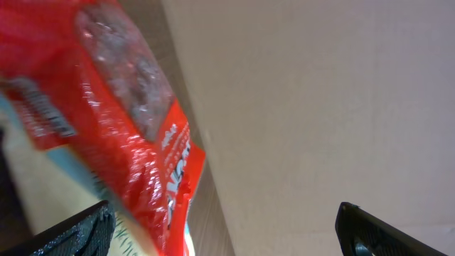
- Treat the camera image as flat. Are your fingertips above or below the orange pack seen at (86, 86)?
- below
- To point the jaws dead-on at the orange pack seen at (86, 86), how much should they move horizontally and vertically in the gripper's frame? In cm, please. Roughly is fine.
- 7 centimetres to the left, then 4 centimetres up
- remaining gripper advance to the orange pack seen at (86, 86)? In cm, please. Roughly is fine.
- ~4 centimetres
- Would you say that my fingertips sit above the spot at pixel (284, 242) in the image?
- yes
